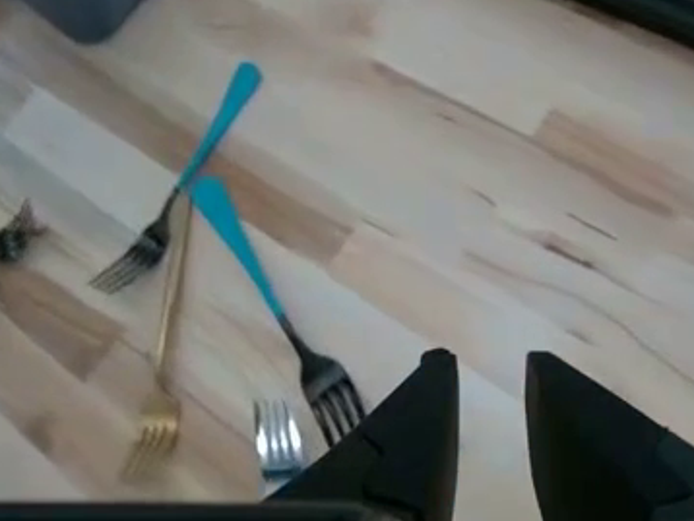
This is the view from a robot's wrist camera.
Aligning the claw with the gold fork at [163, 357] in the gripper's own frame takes 168mm to the left and 118mm down.
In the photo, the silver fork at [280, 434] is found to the left of the gripper.
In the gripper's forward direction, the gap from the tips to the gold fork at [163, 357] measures 227mm.
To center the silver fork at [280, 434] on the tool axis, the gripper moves 94mm to the left and 144mm down.
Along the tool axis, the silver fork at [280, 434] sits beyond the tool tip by 189mm.
